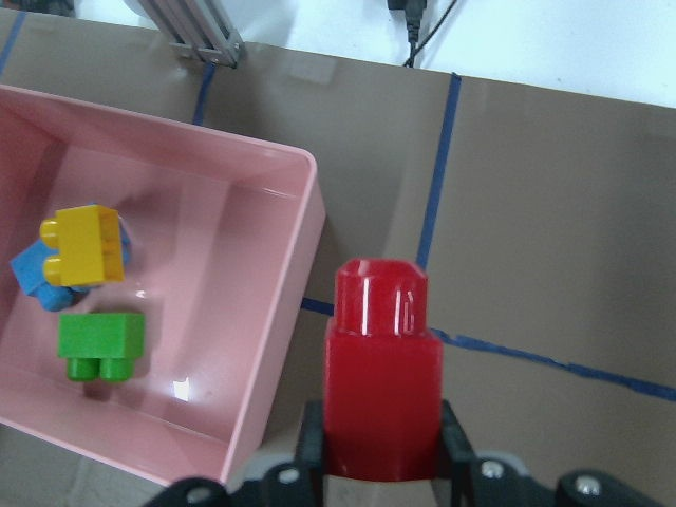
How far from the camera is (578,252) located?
1.315 feet

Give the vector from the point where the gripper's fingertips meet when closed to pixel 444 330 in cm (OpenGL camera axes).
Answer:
(7.4, -0.4, -24.4)

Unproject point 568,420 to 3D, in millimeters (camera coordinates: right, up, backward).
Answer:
(178, -128, -378)

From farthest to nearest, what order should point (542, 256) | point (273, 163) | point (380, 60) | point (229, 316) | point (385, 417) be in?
1. point (380, 60)
2. point (229, 316)
3. point (542, 256)
4. point (273, 163)
5. point (385, 417)

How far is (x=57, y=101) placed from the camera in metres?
0.375

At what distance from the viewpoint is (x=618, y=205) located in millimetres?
403

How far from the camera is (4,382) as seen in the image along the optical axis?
16.87 inches

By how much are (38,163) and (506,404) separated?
1.608 ft

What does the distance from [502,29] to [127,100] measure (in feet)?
1.280

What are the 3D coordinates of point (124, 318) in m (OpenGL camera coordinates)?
(-0.181, -0.053, -0.411)

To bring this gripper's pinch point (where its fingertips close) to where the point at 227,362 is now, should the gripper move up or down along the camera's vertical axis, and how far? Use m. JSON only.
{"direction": "down", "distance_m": 0.036}

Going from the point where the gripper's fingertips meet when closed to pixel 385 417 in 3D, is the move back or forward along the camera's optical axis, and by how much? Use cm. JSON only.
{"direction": "back", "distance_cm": 3.2}

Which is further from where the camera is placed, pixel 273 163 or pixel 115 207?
pixel 115 207

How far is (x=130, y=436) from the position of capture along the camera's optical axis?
0.372 meters

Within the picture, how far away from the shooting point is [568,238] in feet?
1.325

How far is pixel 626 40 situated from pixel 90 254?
53.8 cm

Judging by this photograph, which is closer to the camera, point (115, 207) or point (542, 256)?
point (542, 256)

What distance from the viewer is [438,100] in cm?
44.2

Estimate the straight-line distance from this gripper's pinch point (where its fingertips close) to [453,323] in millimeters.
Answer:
258

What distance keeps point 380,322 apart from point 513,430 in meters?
0.303

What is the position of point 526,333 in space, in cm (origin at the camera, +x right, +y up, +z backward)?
(15.1, -6.3, -39.5)

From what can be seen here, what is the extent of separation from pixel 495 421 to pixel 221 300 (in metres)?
0.251

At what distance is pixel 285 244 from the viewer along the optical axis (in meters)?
0.437

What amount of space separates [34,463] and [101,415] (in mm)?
98

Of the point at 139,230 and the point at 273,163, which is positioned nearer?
the point at 273,163

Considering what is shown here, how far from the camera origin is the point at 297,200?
441 mm

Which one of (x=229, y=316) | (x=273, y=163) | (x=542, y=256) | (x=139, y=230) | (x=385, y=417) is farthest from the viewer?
(x=139, y=230)
